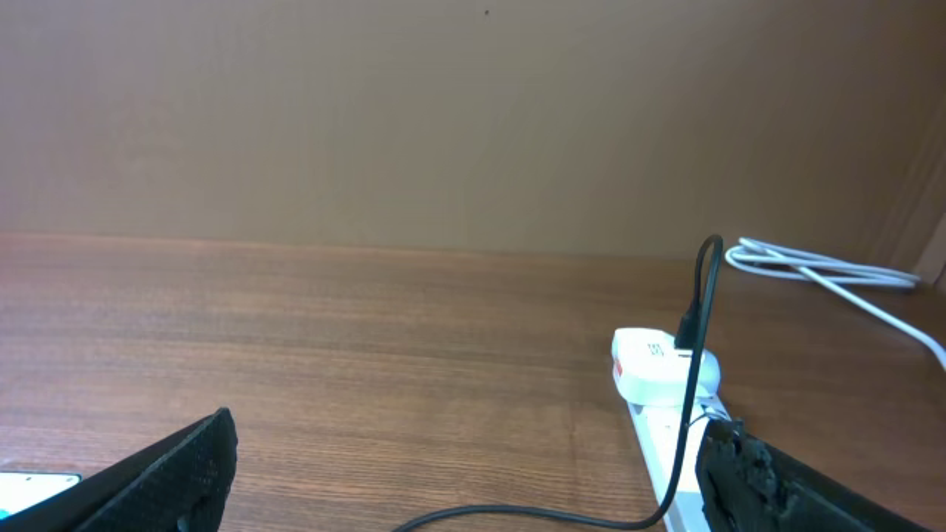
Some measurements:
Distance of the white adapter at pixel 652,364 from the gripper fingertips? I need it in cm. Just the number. 27.7
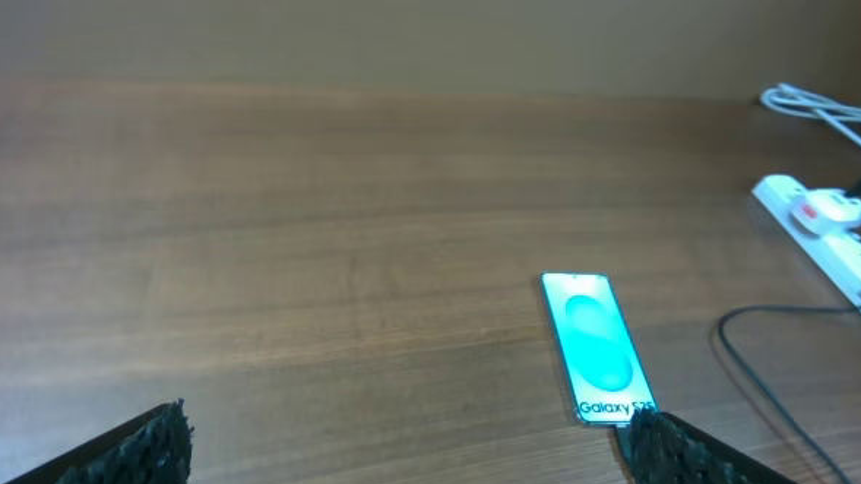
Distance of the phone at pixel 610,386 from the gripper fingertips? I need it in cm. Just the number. 33.3
